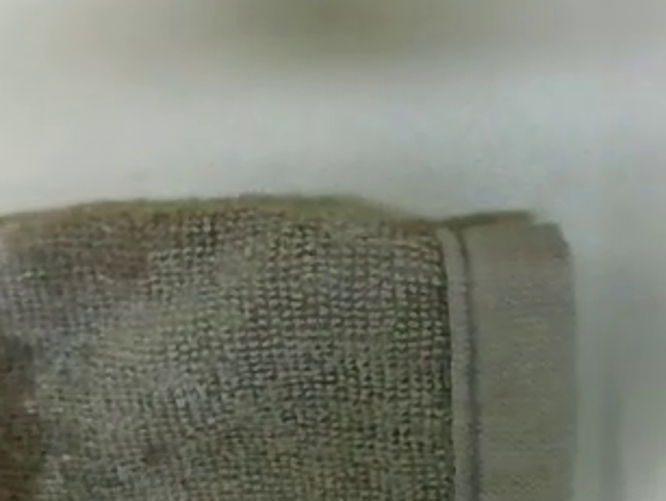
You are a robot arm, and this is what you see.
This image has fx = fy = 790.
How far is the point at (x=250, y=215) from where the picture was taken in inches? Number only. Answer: 4.8
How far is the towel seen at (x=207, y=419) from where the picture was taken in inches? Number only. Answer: 4.9
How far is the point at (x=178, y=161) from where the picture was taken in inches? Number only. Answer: 5.1
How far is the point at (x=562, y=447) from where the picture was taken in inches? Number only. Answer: 4.9
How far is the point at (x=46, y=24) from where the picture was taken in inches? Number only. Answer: 4.9
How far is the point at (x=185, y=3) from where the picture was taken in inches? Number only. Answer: 4.9
